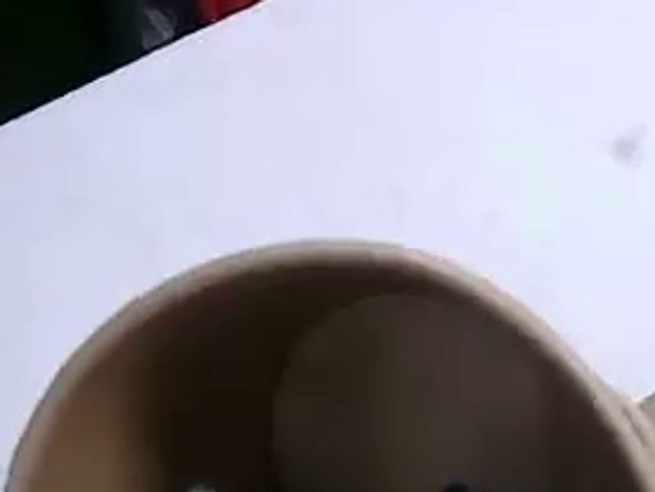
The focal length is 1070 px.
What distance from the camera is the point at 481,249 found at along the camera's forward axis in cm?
36.6

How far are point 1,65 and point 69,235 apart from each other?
0.269m

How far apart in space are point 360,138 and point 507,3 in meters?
0.083

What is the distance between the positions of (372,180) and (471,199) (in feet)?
0.114

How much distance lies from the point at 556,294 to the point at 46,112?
0.194 metres

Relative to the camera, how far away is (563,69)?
0.404 meters

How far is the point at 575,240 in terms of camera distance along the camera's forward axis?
369mm

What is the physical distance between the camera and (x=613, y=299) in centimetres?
35.8

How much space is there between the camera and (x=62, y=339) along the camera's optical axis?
0.352 metres

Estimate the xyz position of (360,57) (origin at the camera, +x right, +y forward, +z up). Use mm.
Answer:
(12, 405, 70)

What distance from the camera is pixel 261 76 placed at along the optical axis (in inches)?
15.76

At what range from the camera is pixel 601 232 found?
0.370 metres

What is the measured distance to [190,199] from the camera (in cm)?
37.5

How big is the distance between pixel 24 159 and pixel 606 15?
0.729 feet

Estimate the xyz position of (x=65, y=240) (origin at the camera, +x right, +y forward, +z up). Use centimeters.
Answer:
(-9.1, 36.8, 0.2)

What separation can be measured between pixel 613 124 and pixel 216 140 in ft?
0.464

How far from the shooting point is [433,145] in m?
0.386

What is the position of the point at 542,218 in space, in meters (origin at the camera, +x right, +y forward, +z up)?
(0.073, 0.373, 0.009)
